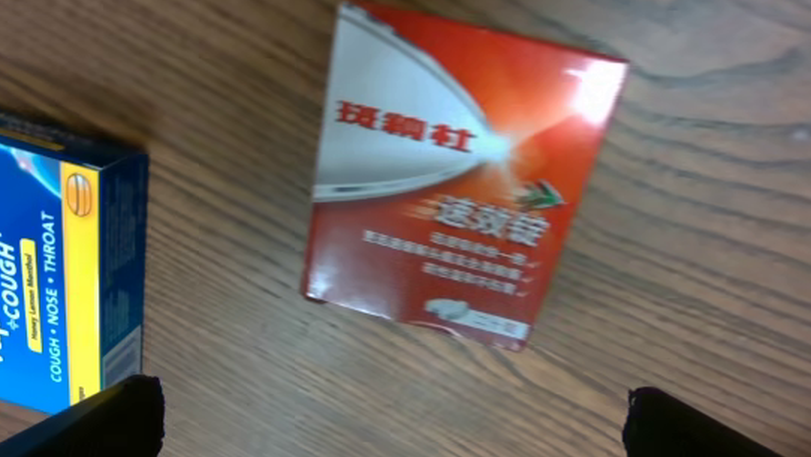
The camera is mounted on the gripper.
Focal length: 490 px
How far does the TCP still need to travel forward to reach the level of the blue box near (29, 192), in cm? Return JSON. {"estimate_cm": 7.3}
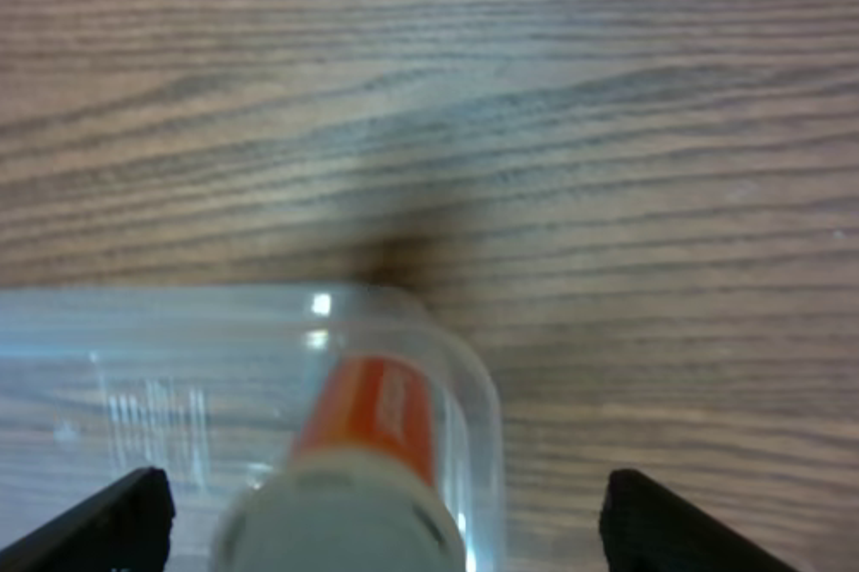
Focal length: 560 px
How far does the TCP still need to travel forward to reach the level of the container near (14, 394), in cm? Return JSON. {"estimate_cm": 11.6}
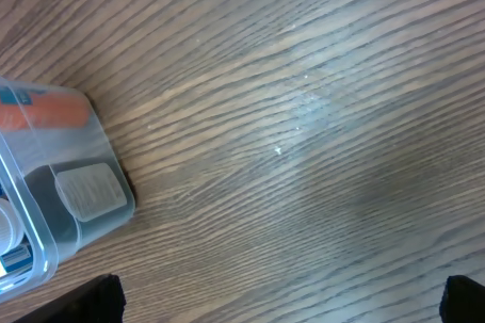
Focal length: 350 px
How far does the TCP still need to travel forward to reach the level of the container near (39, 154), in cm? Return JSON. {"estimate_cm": 11.4}
